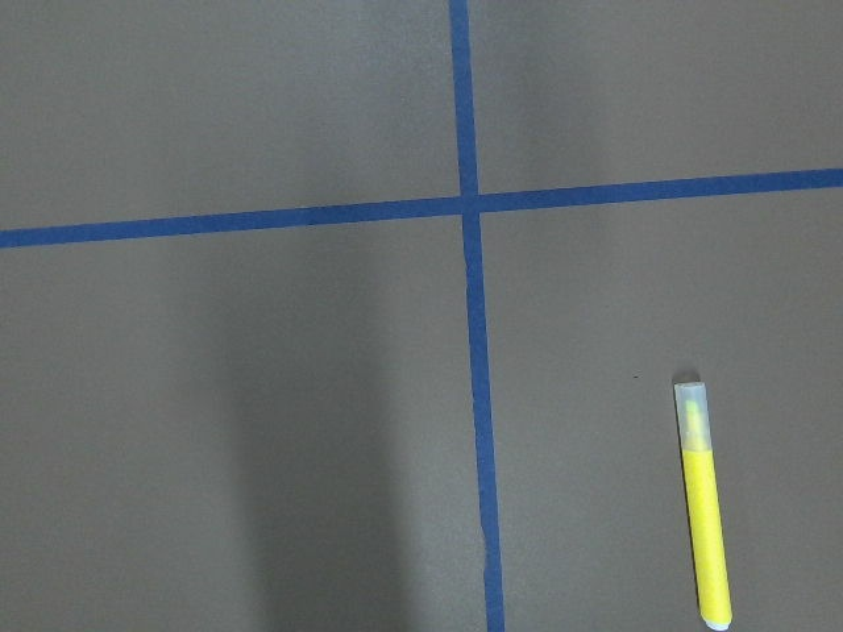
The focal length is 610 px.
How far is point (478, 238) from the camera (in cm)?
33.9
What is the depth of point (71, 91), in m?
0.347
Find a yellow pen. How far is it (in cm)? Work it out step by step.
Location: (704, 522)
Endpoints: (686, 508), (720, 504)
Span in pixels = sqrt((720 - 686)^2 + (508 - 504)^2) = 34 px
Physical span ≈ 1.8 cm
Depth = focal length * physical span / span in pixels = 610 * 1.8 / 34 = 32.3 cm
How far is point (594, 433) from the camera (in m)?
0.339
